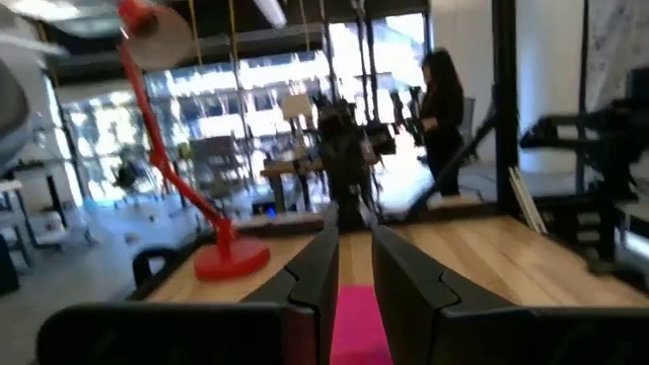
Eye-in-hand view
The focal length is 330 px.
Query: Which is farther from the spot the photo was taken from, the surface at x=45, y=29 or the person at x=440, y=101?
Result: The surface at x=45, y=29
